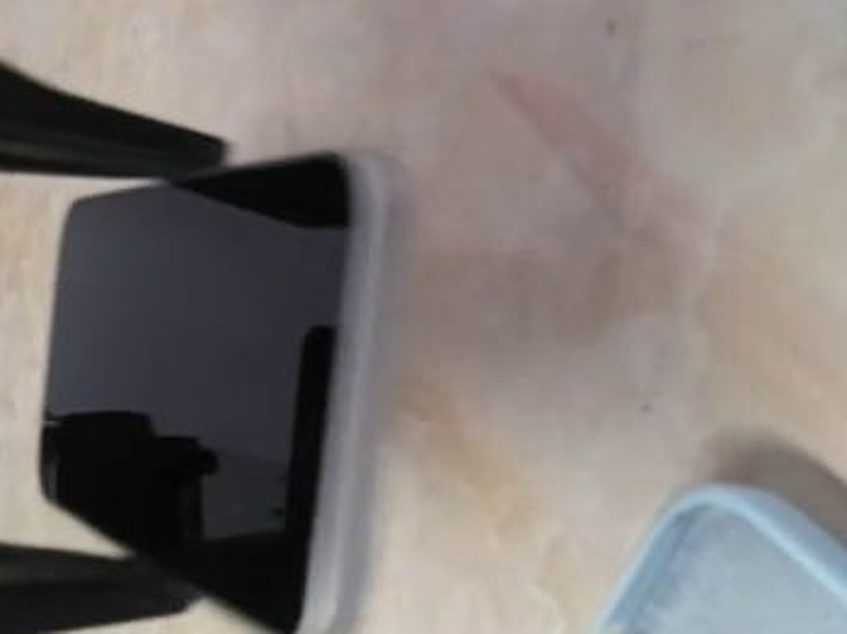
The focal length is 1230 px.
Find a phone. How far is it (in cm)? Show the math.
Position in the image: (209, 436)
Endpoints: (195, 586), (234, 170)
Size in the image = sqrt((234 - 195)^2 + (586 - 170)^2) = 418 px
True size: about 6.8 cm
Distance = focal length * true size / size in the image = 1230 * 6.8 / 418 = 20.0 cm
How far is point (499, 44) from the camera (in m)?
0.241
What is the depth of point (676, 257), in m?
0.201
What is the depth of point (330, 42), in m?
0.288
